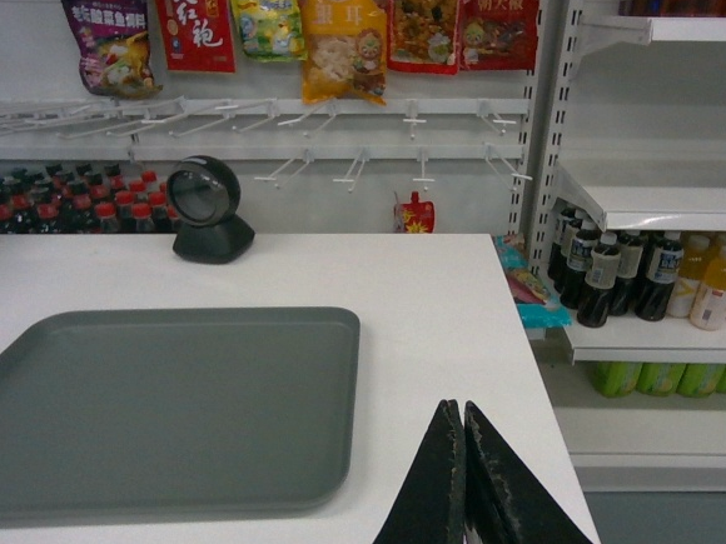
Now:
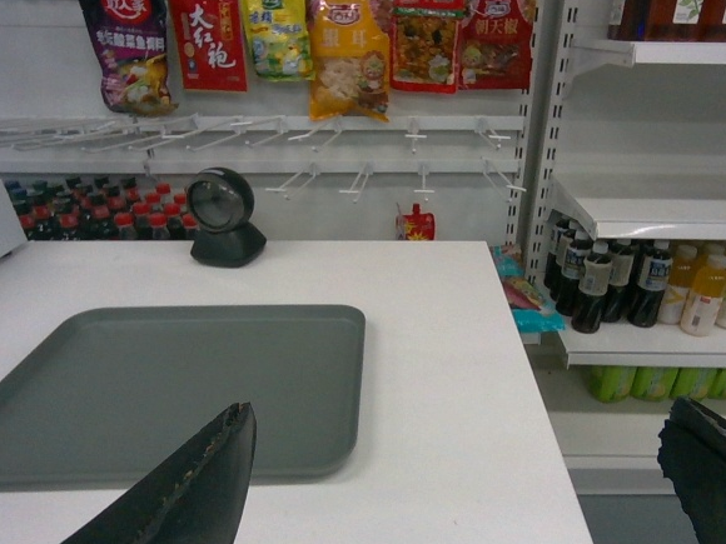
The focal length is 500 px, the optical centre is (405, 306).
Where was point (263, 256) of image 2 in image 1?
[251, 252]
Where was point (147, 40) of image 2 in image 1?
[126, 17]
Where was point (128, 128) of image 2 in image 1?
[109, 112]
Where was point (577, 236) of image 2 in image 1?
[584, 226]
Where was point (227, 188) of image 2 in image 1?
[210, 178]
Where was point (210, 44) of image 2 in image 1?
[195, 21]
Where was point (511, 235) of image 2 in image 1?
[514, 224]
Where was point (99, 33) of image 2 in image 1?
[75, 9]
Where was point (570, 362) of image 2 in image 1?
[575, 357]
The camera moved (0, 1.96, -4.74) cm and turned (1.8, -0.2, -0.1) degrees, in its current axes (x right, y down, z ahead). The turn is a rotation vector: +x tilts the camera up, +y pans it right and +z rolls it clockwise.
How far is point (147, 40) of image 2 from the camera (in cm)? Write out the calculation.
Match in image 1: (126, 17)
Lens distortion: small
Without the rotation = (126, 17) rotated by (-1.8, 0.2, 0.1) degrees = (134, 38)
Disparity in x = 134 - 147 = -13 px
Pixels from centre = 134 - 405 = -271 px
Depth = (focal length × move right - pixels from centre × move ahead) / disparity = (500 × 0 - (-271) × (-4.74)) / (-13) = (0 - 1284.54) / (-13) = -1284.54 / (-13) = 98.8 cm
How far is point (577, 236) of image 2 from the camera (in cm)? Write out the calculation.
Match in image 1: (584, 226)
Lens distortion: small
Without the rotation = (584, 226) rotated by (-1.8, 0.2, 0.1) degrees = (585, 242)
Disparity in x = 585 - 577 = 8 px, too small to triangulate
Depth by eye ≈ 110.7 cm
